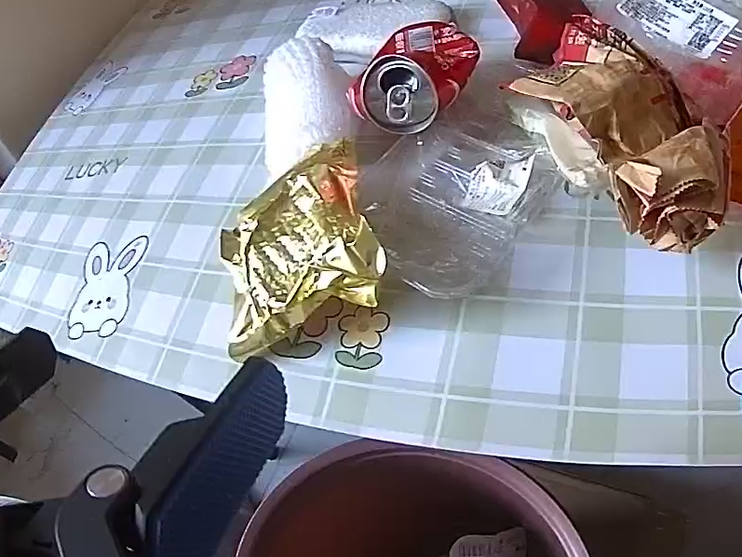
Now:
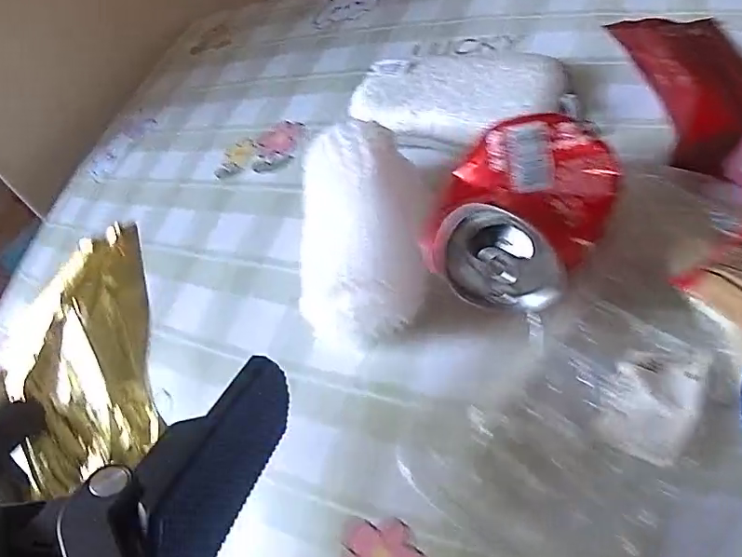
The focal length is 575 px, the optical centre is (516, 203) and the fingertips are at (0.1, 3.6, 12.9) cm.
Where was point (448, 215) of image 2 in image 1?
[367, 66]
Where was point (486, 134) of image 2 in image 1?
[393, 35]
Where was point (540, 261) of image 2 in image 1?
[424, 92]
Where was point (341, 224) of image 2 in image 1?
[294, 94]
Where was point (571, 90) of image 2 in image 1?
[453, 20]
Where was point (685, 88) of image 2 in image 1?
[529, 9]
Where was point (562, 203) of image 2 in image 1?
[441, 58]
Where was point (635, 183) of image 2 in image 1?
[493, 70]
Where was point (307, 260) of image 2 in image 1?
[268, 119]
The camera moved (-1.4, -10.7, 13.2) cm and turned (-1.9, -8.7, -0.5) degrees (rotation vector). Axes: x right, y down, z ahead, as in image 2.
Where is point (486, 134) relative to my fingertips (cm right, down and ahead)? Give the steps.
Same point in image 1: (393, 35)
Lens distortion: too large to triangulate
Depth ~ 29.4 cm
Right of the camera = (x - centre x) * depth / focal length = (486 - 516) * 29.4 / 575 = -1.5 cm
Down from the camera = (y - centre y) * depth / focal length = (134 - 203) * 29.4 / 575 = -3.5 cm
From the fingertips = (right, down, depth) - fingertips = (-1.5, -3.5, 29.4) - (0.1, 3.6, 12.9) = (-1.6, -7.1, 16.5) cm
If I closed now, would that point be between the fingertips? no
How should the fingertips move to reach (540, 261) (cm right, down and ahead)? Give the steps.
Same point in image 1: (424, 92)
Lens distortion: small
With the camera's turn undone = (424, 92) rotated by (1.9, 8.7, 0.5) degrees = (513, 73)
Shift in y = 73 - 261 = -188 px
Pixels from centre = 73 - 203 = -130 px
Depth = (focal length * move down - pixels from centre * move ahead) / shift = (575 * (-10.7) - (-130) * 13.2) / (-188) = (-6152.5 - (-1716)) / (-188) = -4436.5 / (-188) = 23.6 cm
Right of the camera = (x - centre x) * depth / focal length = (540 - 516) * 23.6 / 575 = 1.0 cm
Down from the camera = (y - centre y) * depth / focal length = (261 - 203) * 23.6 / 575 = 2.4 cm
From the fingertips = (right, down, depth) - fingertips = (1.0, 2.4, 23.6) - (0.1, 3.6, 12.9) = (0.9, -1.2, 10.7) cm
If I closed now, would that point be between the fingertips? no
